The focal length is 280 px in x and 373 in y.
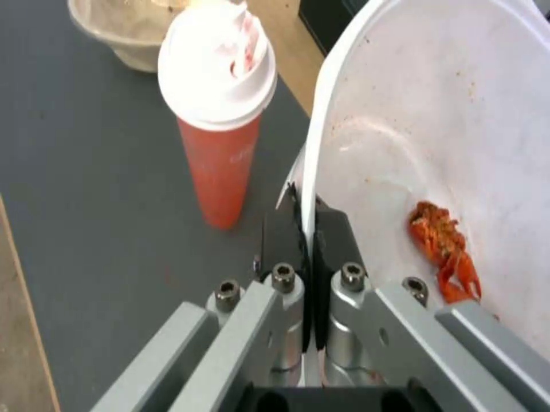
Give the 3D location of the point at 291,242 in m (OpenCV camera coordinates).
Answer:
(0.006, 0.011, 0.106)

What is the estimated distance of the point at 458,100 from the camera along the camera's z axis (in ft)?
0.651

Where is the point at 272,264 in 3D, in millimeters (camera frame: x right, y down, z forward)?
(-1, 15, 98)

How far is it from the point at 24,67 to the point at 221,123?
1.328 ft

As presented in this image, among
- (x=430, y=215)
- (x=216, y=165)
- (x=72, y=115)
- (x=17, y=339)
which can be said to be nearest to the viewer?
(x=430, y=215)

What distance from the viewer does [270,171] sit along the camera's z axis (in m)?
0.404

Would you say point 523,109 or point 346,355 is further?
point 523,109

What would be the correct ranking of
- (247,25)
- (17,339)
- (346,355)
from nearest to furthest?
(346,355) < (247,25) < (17,339)

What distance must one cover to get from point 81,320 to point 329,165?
0.295 meters

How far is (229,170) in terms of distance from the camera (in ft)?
0.861

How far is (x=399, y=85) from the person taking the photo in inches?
7.54

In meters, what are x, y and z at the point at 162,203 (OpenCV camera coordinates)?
(-0.146, -0.002, 0.362)

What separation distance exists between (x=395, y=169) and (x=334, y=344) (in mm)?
145

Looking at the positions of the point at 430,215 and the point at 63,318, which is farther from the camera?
the point at 63,318

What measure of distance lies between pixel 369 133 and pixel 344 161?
2.8 cm

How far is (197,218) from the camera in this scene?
361 mm

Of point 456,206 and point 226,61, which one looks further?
point 456,206

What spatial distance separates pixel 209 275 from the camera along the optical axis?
33.6 cm

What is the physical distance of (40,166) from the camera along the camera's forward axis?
358mm

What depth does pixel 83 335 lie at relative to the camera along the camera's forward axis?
0.295 m

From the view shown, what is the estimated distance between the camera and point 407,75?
0.619 feet

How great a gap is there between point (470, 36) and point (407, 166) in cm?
7.3

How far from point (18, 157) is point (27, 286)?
13.9 cm
